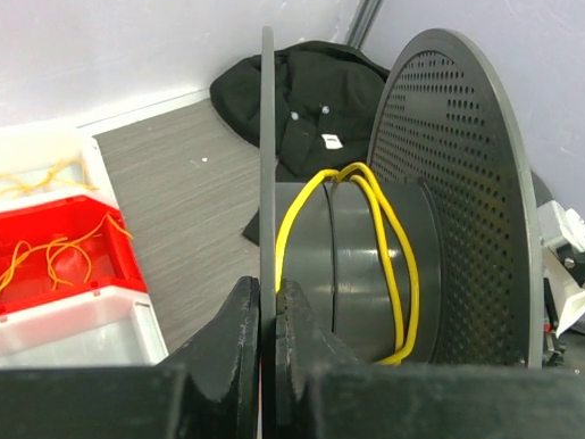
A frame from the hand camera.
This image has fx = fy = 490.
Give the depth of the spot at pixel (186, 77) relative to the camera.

31.0in

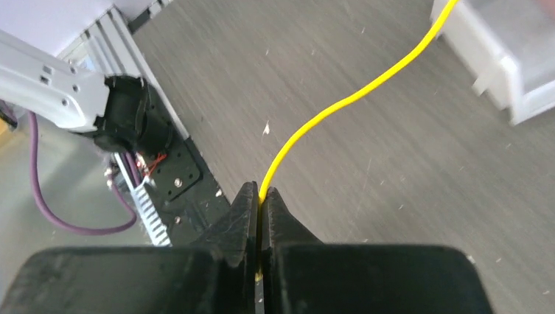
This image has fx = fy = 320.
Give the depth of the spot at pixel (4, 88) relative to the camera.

10.5in

